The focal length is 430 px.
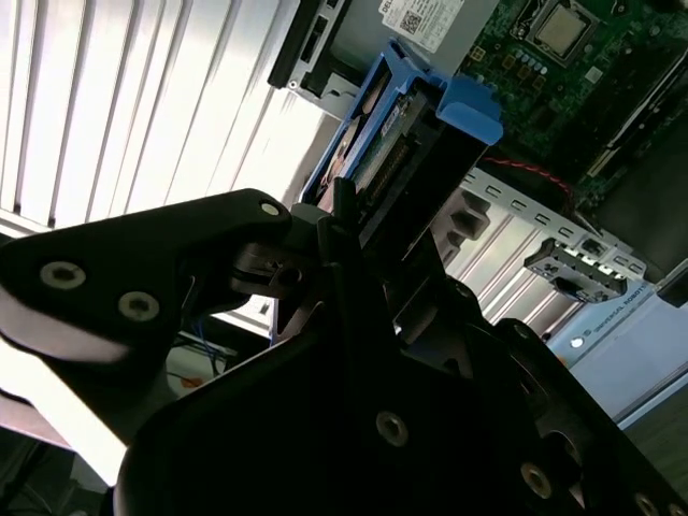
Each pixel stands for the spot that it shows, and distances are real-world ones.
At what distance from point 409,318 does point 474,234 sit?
0.348 meters

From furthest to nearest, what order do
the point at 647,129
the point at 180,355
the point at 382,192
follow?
the point at 180,355
the point at 647,129
the point at 382,192

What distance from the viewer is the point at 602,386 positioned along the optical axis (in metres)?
0.590

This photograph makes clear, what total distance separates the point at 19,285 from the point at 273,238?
5.3cm

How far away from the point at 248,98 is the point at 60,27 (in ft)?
0.607

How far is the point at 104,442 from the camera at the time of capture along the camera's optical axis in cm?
6.5

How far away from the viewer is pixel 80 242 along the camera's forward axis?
7.6 centimetres

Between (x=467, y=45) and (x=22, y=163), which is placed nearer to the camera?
(x=467, y=45)

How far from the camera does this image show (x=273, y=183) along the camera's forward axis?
1.568ft

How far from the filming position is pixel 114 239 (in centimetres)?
8.0

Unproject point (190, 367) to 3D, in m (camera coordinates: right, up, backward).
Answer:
(-0.570, -0.417, -1.584)

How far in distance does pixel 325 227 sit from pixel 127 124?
0.423 meters

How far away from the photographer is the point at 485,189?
0.290 metres

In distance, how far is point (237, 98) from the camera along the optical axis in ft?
1.414

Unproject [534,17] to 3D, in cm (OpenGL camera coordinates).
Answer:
(16.7, 20.7, -36.6)

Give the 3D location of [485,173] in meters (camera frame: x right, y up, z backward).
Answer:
(0.095, 0.055, -0.284)

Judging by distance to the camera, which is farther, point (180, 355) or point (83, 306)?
point (180, 355)

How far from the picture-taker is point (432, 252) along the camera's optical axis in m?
0.141

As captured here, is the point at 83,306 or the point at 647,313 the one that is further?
the point at 647,313

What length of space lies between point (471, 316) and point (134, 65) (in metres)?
0.437

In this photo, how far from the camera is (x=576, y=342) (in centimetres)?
53.2

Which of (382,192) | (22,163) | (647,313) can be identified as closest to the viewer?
(382,192)

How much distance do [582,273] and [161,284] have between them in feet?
1.248
